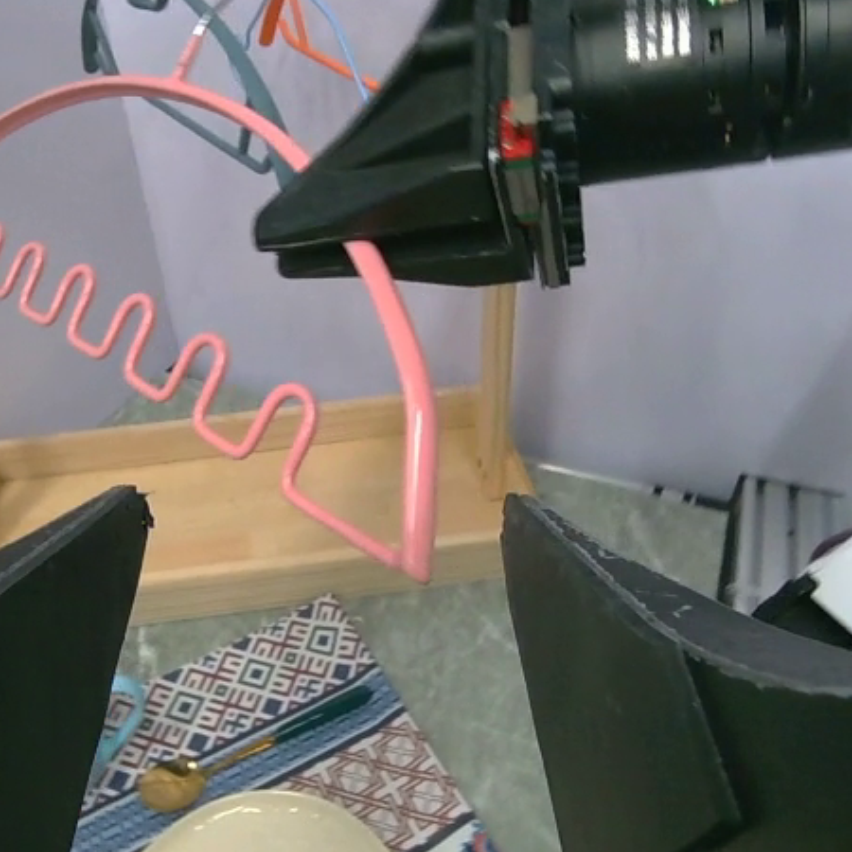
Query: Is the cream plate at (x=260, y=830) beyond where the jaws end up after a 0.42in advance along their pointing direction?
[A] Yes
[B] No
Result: A
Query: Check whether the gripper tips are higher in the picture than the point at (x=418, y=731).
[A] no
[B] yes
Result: B
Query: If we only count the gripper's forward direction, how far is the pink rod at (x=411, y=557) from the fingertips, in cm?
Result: 1.6cm
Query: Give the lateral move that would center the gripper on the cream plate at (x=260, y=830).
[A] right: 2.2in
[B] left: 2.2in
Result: B
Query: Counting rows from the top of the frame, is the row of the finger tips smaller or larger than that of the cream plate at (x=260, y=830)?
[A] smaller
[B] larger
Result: A
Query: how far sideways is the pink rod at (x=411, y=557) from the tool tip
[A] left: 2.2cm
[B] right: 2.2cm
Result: B
